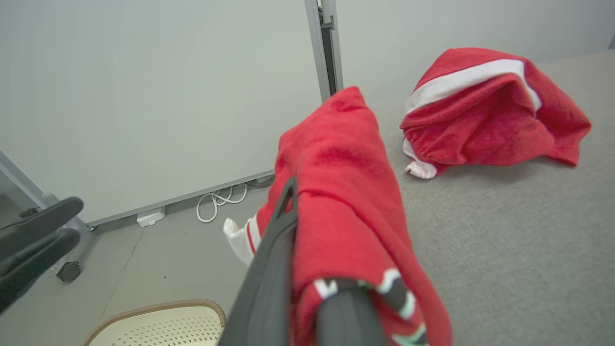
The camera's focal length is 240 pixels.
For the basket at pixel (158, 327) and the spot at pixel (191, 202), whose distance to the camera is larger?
The spot at pixel (191, 202).
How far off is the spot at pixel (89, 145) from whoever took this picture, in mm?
683 mm.
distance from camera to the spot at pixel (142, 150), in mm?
725 mm.
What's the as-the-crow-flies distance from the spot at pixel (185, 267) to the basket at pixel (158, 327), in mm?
236 mm.
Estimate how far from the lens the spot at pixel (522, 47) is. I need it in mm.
743 mm.
